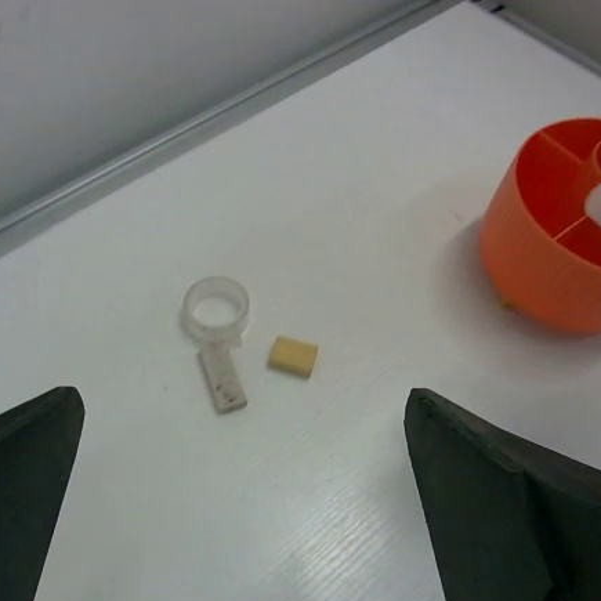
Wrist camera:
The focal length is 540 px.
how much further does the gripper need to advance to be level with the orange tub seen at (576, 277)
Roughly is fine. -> The axial distance from the jaws to the orange tub seen at (576, 277) is 170 millimeters.
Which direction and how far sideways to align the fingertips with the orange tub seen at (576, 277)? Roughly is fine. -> Measured left/right from the fingertips, the orange tub seen at (576, 277) sits 211 millimeters right.
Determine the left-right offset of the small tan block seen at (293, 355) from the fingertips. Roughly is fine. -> With respect to the gripper tips, the lateral displacement of the small tan block seen at (293, 355) is 29 millimeters right.
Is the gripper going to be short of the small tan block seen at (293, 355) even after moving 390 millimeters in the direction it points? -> No.
